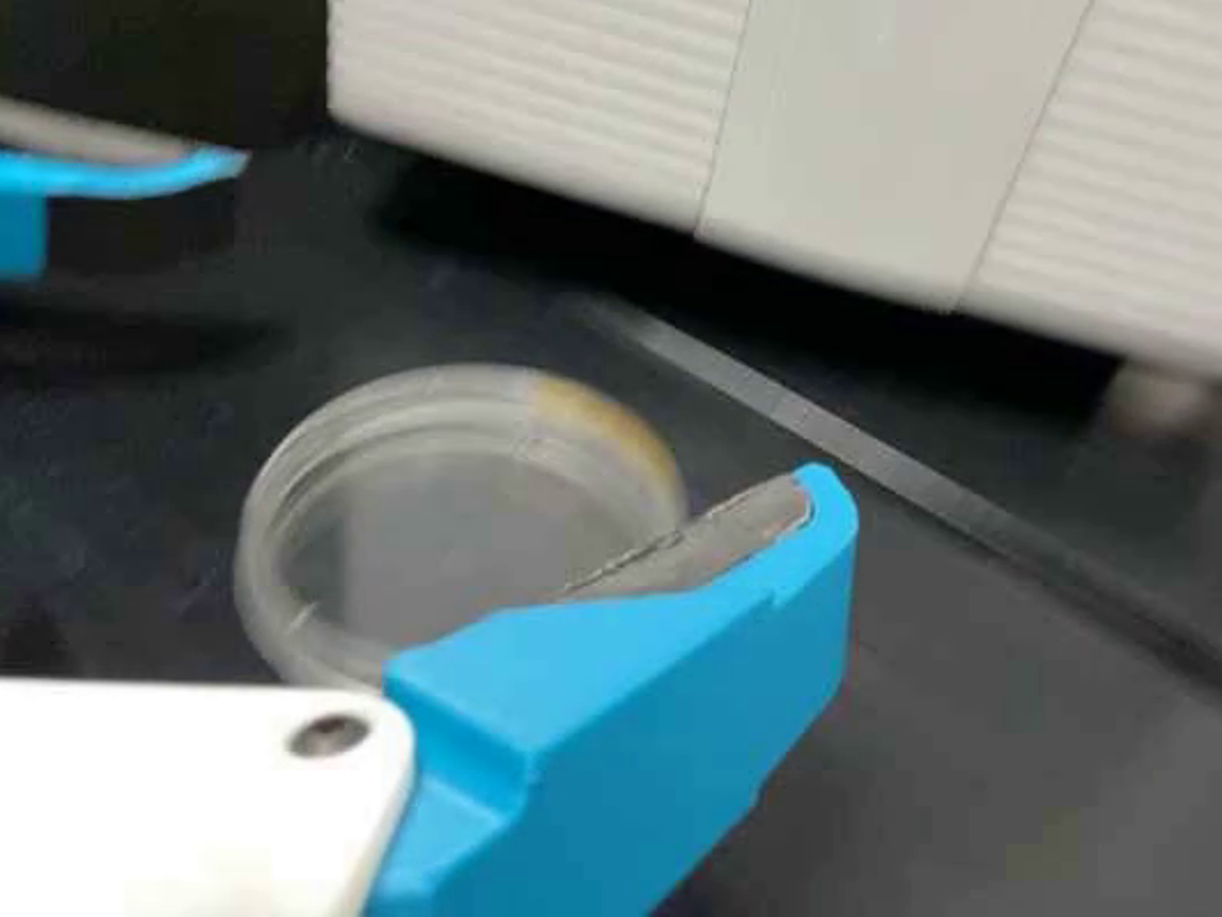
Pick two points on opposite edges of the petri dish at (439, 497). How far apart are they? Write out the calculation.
Real size ≈ 11.3 cm
Edges: (238, 601), (622, 409)
Size in pixels = √((622 − 238)² + (601 − 409)²) = 429 px
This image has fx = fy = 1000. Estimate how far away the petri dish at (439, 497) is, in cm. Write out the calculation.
Depth = focal length × real size / size in pixels = 1000 × 11.3 / 429 = 26.3 cm
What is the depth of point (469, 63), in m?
0.305
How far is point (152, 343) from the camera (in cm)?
28.0
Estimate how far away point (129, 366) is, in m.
0.270
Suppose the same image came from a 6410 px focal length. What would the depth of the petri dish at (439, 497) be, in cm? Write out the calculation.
Depth = focal length × real size / size in pixels = 6410 × 11.3 / 429 = 168.8 cm
